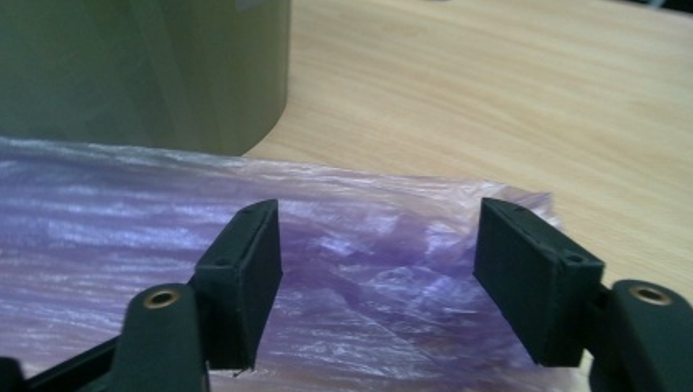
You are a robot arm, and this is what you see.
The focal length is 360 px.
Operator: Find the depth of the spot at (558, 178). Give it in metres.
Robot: around 0.183 m
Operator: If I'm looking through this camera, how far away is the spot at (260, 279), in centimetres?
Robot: around 7.8 cm
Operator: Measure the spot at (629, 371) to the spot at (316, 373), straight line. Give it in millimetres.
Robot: around 89 mm
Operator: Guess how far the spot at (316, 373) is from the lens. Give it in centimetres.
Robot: around 11.7 cm
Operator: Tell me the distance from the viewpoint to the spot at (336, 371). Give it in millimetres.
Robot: around 116 mm
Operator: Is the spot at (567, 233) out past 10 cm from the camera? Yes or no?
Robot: yes
